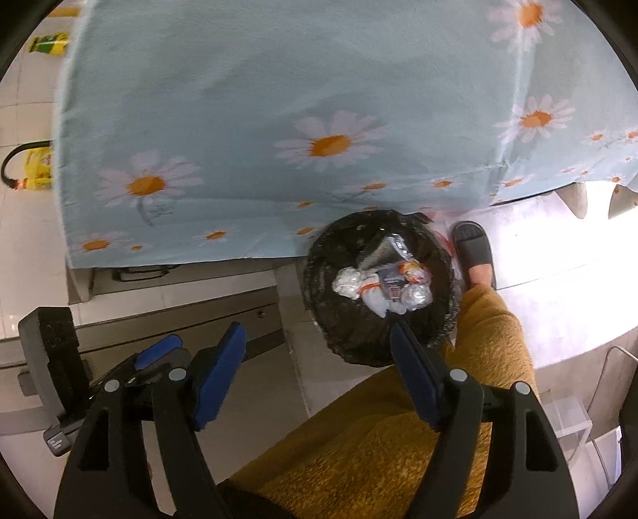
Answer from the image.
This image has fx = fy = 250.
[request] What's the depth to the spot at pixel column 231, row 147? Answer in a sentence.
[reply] The picture puts the spot at pixel column 231, row 147 at a depth of 0.094 m.
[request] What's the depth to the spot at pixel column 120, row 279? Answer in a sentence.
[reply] The picture puts the spot at pixel column 120, row 279 at a depth of 0.334 m.
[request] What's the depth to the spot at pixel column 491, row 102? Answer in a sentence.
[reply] The picture puts the spot at pixel column 491, row 102 at a depth of 0.074 m.
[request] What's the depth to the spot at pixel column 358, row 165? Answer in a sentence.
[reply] The picture puts the spot at pixel column 358, row 165 at a depth of 0.147 m.
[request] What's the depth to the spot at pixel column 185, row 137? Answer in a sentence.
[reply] The picture puts the spot at pixel column 185, row 137 at a depth of 0.074 m.
